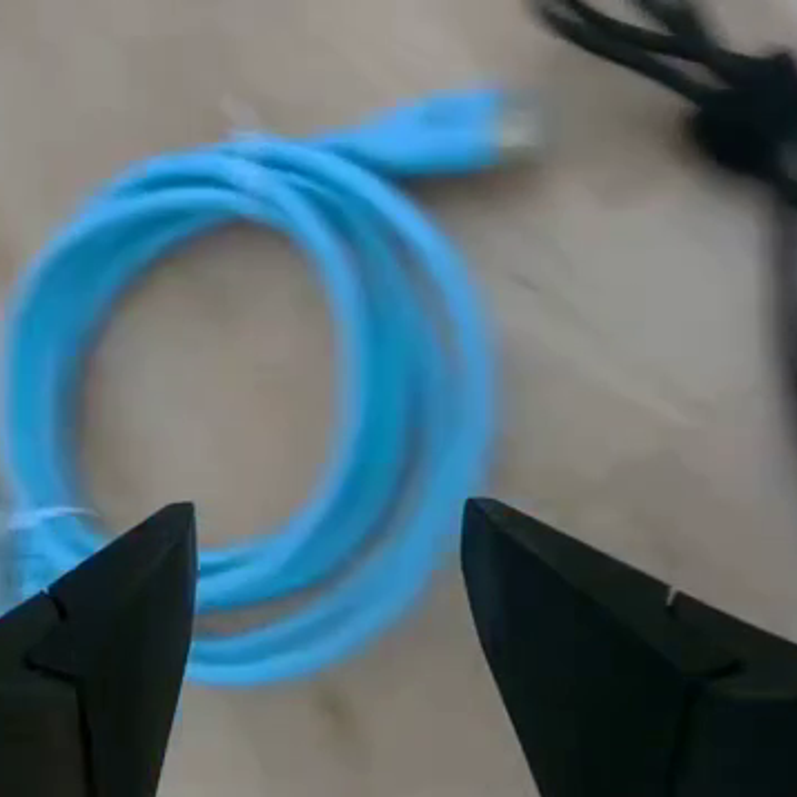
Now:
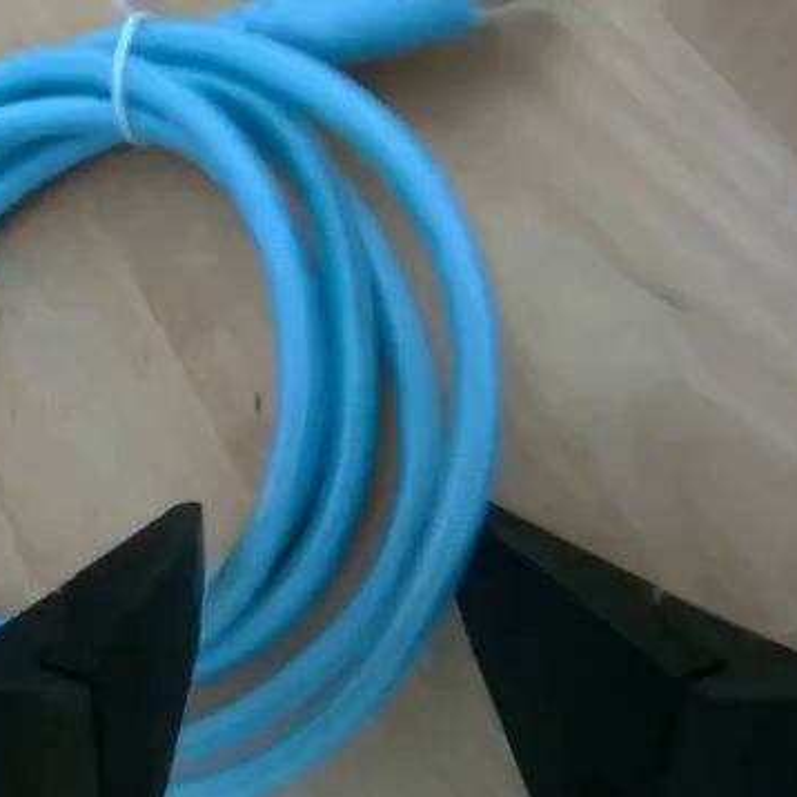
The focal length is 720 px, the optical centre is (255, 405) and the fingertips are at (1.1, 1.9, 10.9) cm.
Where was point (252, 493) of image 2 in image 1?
[318, 467]
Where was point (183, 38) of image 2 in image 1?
[284, 154]
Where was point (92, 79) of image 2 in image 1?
[214, 174]
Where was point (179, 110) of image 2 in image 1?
[278, 205]
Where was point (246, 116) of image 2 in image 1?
[329, 208]
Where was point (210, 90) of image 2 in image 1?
[304, 189]
